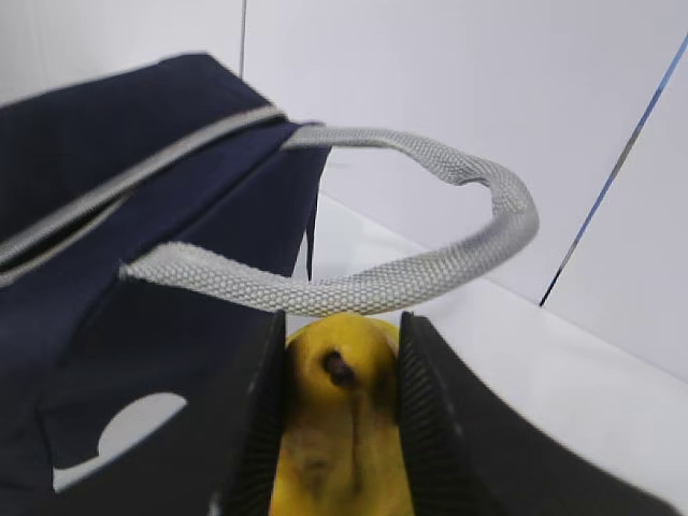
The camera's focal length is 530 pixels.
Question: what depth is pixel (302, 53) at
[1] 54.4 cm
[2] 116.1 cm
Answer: 1

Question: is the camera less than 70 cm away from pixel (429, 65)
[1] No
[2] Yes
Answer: 2

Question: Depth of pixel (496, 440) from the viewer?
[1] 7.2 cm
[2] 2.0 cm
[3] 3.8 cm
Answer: 1

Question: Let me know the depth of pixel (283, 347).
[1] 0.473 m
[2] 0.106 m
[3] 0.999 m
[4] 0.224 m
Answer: 2

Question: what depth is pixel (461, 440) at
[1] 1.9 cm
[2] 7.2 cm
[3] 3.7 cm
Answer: 2

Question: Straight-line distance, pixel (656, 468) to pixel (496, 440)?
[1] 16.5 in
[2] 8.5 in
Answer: 1

